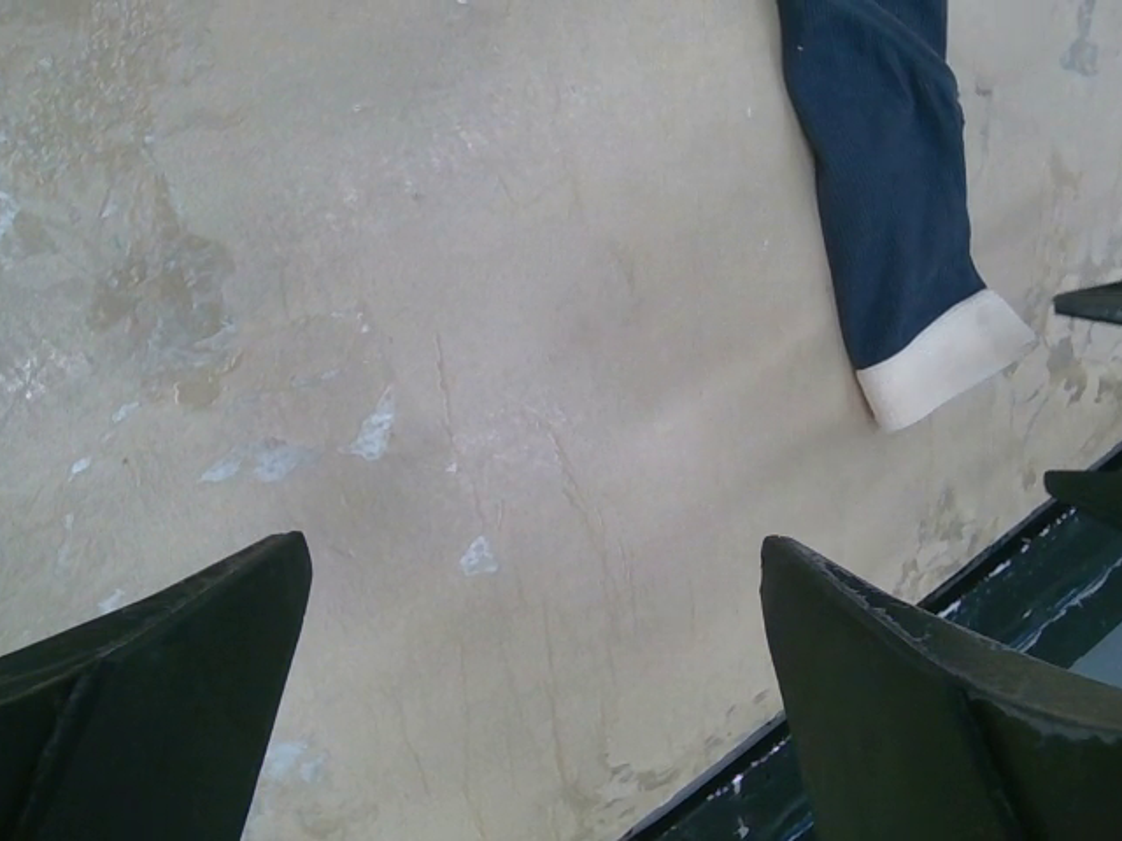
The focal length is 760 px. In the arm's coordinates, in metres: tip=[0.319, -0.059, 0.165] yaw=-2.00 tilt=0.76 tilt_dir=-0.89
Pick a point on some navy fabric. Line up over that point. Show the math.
Navy fabric: at (872, 83)
Where the gripper would land: (387, 422)
Gap right in the picture ≈ 0.211 m
Gap up in the picture ≈ 0.142 m
Picture right, in the arm's axes = (cos(yaw), sin(yaw)) = (cos(-2.00), sin(-2.00)) = (-0.416, -0.909)
Picture up, in the arm's axes = (-sin(yaw), cos(yaw)) = (0.909, -0.416)
Move = gap right × picture right + gap up × picture up = 0.211 × (-0.416, -0.909) + 0.142 × (0.909, -0.416) = (0.041, -0.251) m
Goal = tip + move = (0.319, -0.059) + (0.041, -0.251) = (0.360, -0.310) m
Distance to move = √(0.041² + (-0.251)²) = 0.254 m
Already lined up (within 0.02 m)? 0.254 ≥ 0.02, so no
